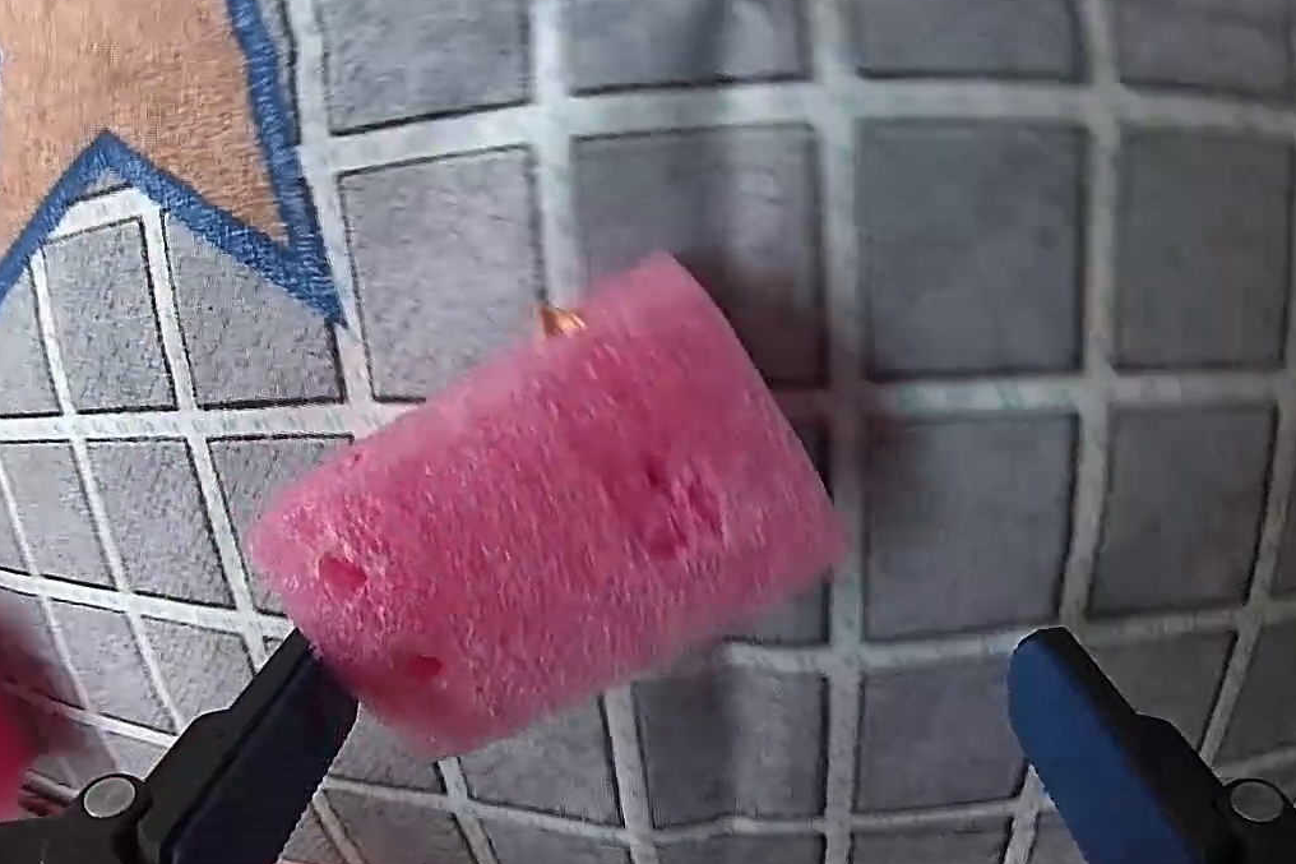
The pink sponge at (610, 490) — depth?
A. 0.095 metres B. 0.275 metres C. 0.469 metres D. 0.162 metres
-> A. 0.095 metres
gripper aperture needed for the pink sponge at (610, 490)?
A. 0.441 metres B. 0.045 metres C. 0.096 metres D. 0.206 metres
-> B. 0.045 metres
